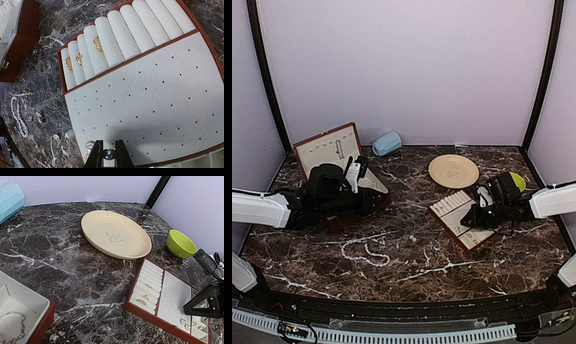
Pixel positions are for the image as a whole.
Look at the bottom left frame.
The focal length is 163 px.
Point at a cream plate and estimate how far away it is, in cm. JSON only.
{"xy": [114, 234], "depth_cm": 44.0}
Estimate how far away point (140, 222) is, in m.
0.56
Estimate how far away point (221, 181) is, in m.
0.48
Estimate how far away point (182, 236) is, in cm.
53.3
